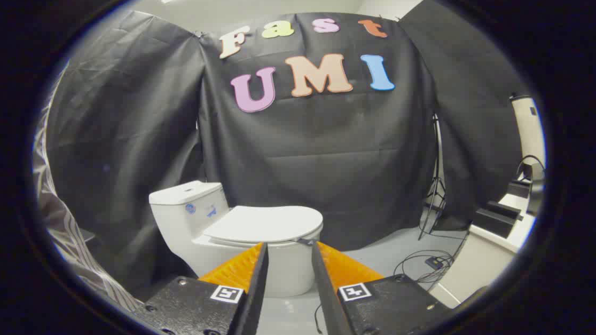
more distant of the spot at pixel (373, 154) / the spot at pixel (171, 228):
The spot at pixel (373, 154).
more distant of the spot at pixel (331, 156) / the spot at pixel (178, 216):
The spot at pixel (331, 156).
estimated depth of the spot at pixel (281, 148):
880 mm.
